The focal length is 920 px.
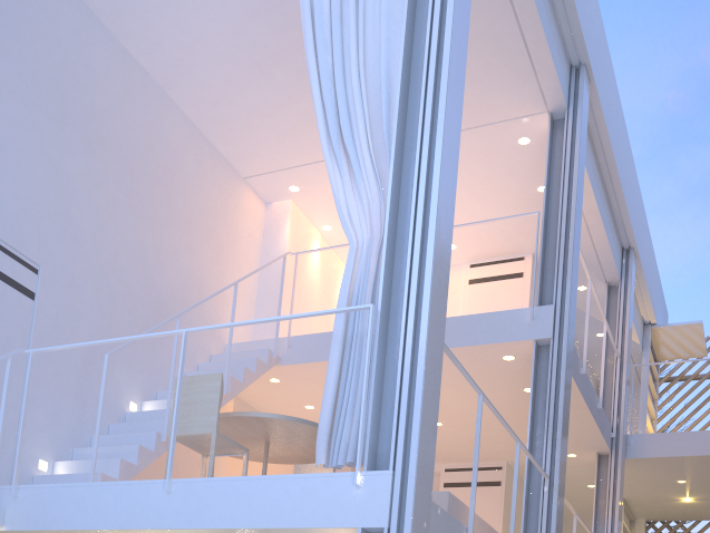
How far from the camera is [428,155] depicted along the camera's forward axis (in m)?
3.00

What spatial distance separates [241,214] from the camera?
5740mm

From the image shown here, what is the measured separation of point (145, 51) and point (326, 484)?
2939mm

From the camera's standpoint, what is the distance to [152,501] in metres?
2.85

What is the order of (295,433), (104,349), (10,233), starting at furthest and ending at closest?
(104,349) → (10,233) → (295,433)

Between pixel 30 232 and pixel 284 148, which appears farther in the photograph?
pixel 284 148

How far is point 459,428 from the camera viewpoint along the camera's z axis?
5.89 m

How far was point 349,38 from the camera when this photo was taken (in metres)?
3.50

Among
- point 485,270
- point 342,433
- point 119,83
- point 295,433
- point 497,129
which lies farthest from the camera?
point 485,270

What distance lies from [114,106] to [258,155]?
1057mm

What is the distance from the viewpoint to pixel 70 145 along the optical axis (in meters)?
4.40

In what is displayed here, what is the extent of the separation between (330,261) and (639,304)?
2534mm

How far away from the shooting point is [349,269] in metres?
3.06

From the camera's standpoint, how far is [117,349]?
381 cm

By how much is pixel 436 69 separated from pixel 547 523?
82.7 inches

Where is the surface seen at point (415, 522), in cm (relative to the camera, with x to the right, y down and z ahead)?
(18, 68, 250)

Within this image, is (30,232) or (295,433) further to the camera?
(30,232)

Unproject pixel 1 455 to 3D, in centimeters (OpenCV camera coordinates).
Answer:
(-143, 71, 362)

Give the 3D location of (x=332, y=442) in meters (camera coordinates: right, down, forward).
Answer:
(-0.06, 0.51, 2.83)

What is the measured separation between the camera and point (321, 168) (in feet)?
18.7

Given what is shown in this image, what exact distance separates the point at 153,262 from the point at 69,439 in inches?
44.9

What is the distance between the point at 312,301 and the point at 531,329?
71.5 inches

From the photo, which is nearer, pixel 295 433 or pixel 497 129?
pixel 295 433
